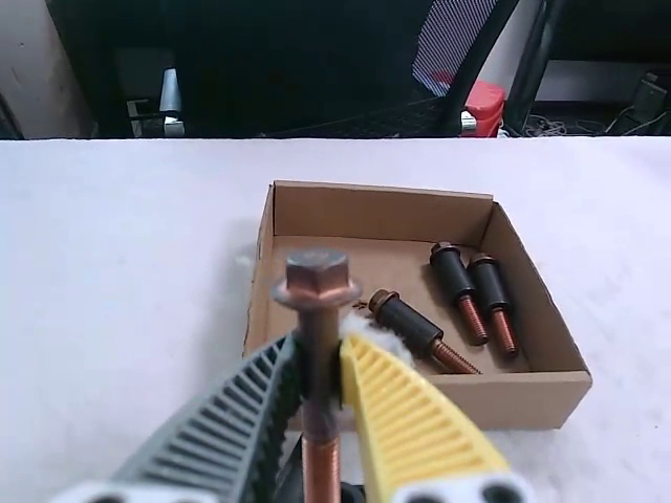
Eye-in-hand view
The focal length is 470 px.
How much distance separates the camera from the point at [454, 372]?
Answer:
approx. 0.264 metres
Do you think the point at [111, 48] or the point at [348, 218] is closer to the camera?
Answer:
the point at [348, 218]
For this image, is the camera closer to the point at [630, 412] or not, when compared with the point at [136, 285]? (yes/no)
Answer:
yes
